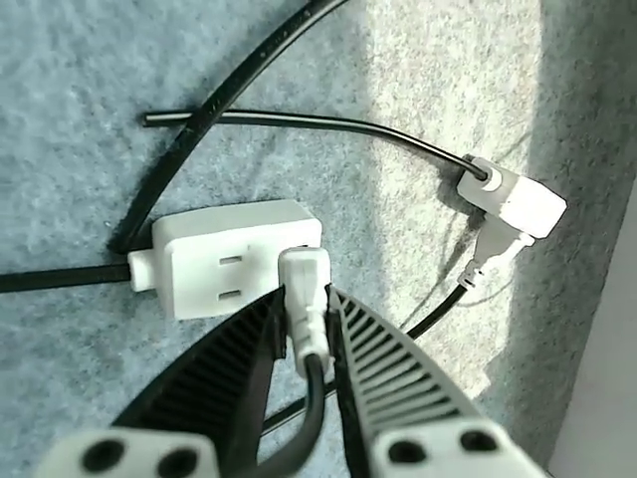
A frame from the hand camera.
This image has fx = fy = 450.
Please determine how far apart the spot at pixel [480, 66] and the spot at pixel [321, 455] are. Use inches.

8.2 inches.

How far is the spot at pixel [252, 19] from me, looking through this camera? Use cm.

12.2 centimetres.

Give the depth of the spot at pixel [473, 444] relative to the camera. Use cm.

7.7 centimetres.

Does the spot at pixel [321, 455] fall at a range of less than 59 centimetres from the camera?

Yep.

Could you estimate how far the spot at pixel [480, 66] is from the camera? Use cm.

18.1 centimetres.

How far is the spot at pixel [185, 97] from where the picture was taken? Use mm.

122 millimetres.

